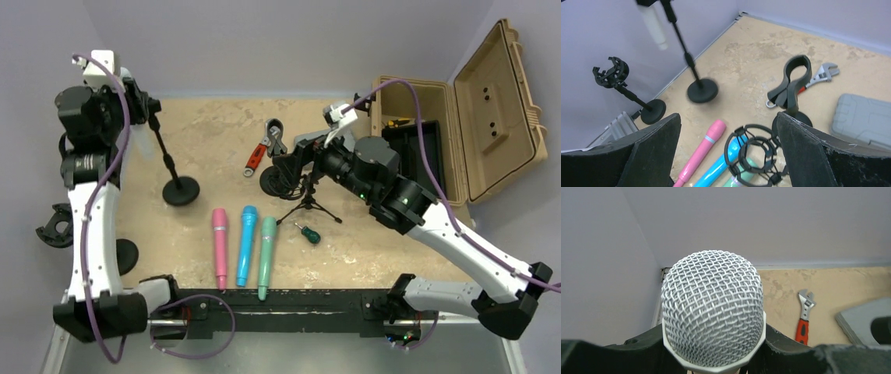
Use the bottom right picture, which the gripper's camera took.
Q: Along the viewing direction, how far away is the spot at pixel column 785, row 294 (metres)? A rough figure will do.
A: 0.61
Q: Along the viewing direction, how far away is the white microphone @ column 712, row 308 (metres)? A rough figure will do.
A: 0.06
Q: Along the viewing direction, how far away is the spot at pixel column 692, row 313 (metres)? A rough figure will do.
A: 0.06
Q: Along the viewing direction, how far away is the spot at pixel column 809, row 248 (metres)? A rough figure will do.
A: 0.63
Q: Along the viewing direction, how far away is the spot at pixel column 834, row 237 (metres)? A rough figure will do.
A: 0.59
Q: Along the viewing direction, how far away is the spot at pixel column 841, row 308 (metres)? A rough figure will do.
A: 0.58
